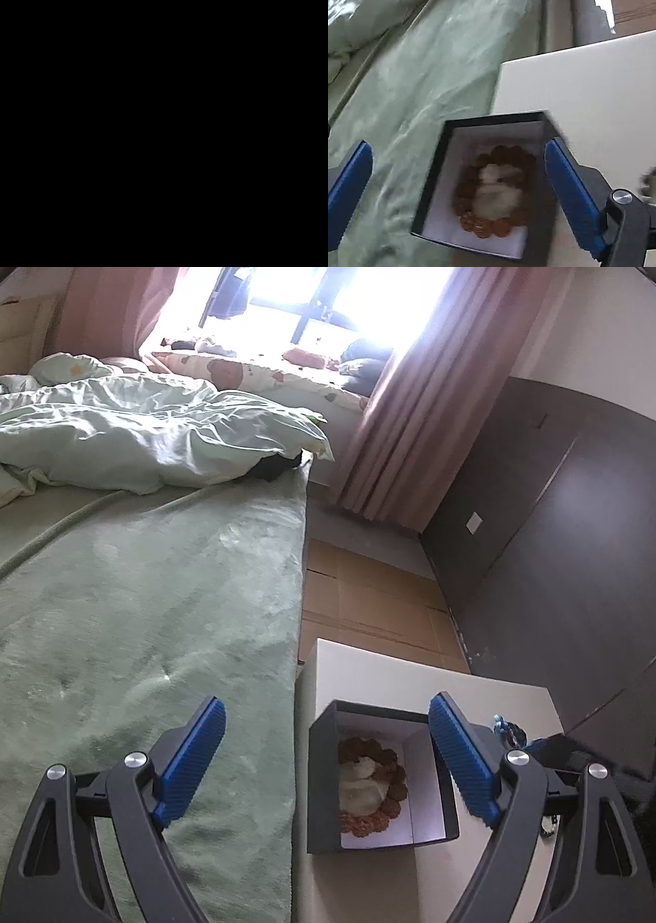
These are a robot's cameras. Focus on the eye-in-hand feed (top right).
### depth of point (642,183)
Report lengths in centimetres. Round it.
20 cm

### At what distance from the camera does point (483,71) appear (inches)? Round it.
15 in

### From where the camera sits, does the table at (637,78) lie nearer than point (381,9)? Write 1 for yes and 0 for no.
1

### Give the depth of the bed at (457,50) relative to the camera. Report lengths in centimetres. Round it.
43 cm

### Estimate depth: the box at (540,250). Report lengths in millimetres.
201 mm

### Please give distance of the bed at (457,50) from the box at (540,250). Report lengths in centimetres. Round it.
33 cm

